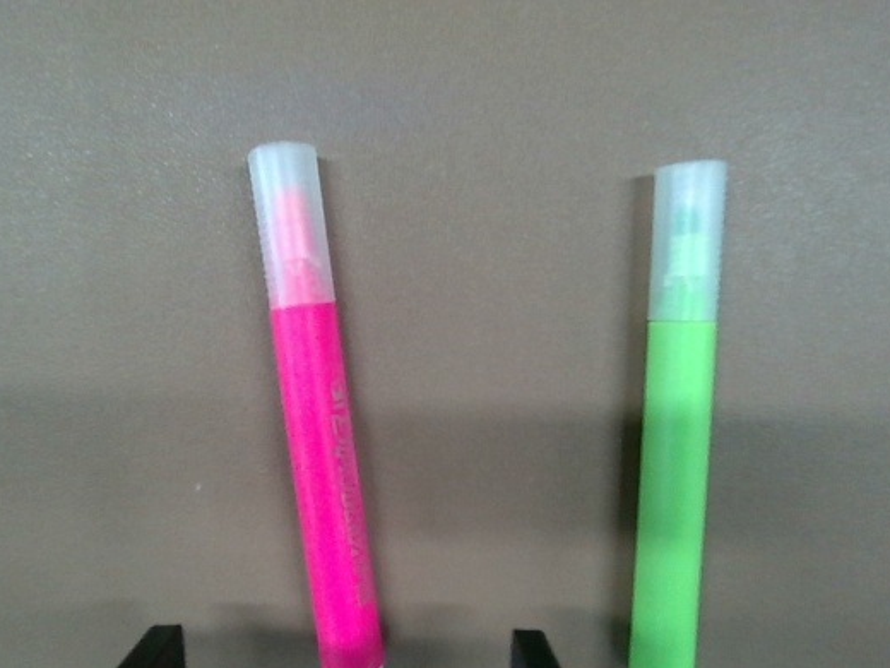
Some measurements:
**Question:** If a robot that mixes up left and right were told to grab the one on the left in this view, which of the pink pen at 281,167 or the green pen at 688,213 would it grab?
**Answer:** The green pen.

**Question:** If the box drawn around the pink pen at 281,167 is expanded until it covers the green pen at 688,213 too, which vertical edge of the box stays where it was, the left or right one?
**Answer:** Left.

